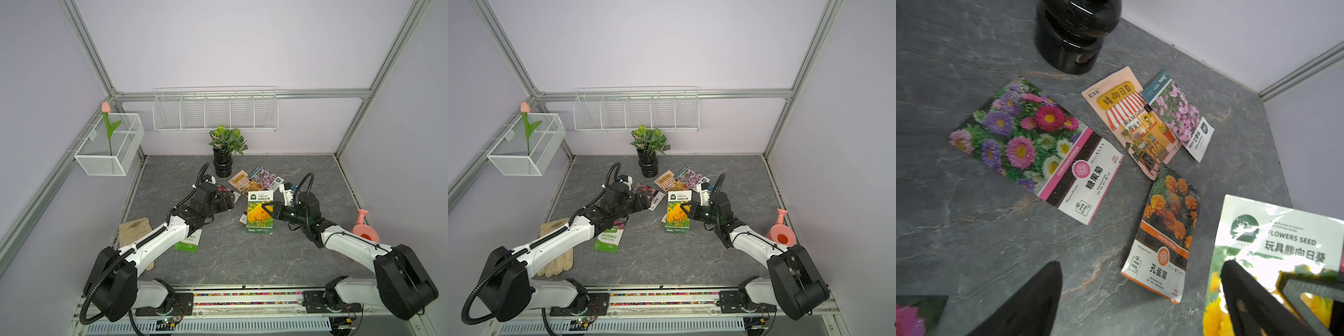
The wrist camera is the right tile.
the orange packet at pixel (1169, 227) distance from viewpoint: 11.5 inches
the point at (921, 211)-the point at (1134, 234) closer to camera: the point at (921, 211)
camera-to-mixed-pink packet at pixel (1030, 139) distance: 9.7 inches
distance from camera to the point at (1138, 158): 12.2 inches
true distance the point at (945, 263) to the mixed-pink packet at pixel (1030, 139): 5.4 inches
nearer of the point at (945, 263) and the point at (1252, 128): the point at (945, 263)
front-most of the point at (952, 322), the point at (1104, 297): the point at (952, 322)
